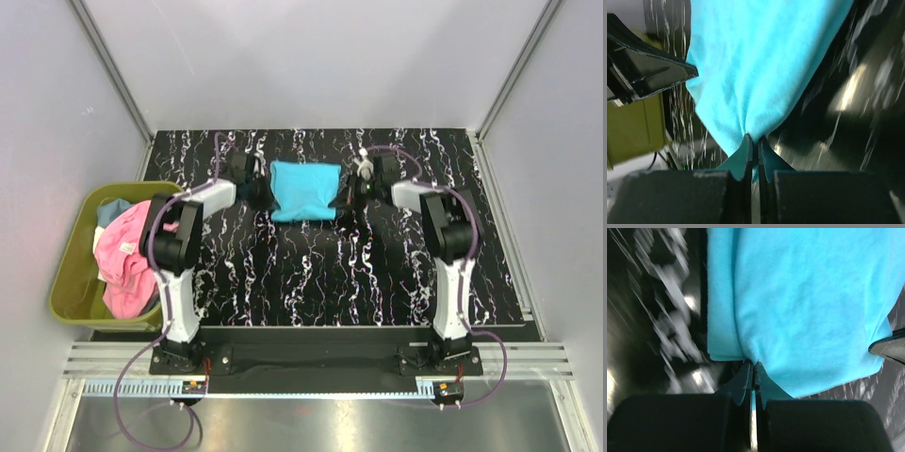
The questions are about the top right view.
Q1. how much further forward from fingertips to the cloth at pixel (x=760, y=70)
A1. 3.8 cm

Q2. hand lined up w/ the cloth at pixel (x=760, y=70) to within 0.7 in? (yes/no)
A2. No

